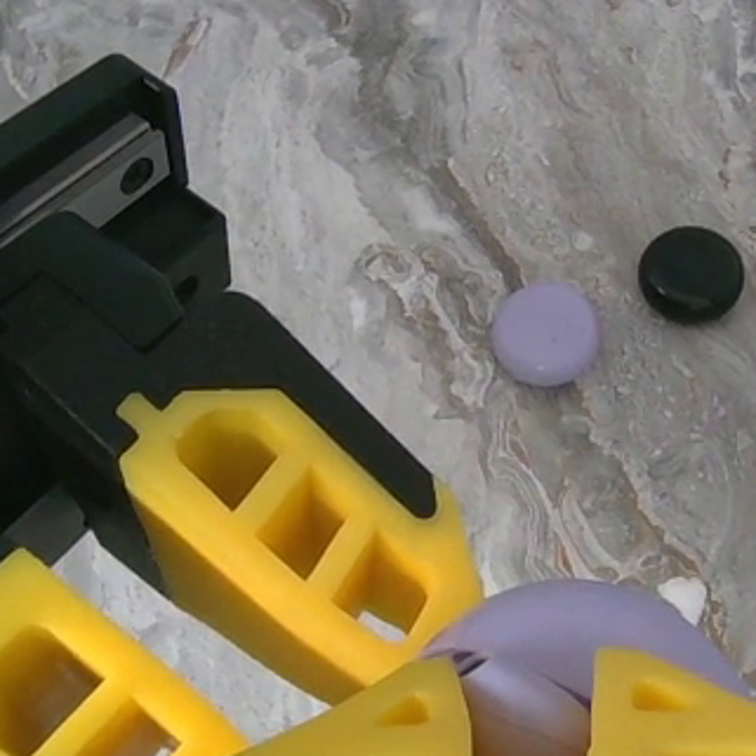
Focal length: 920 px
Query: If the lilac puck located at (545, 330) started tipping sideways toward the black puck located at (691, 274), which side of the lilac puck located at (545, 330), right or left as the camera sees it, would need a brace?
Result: Right.
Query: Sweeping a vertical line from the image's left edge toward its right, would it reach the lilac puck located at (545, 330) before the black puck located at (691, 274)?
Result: Yes.
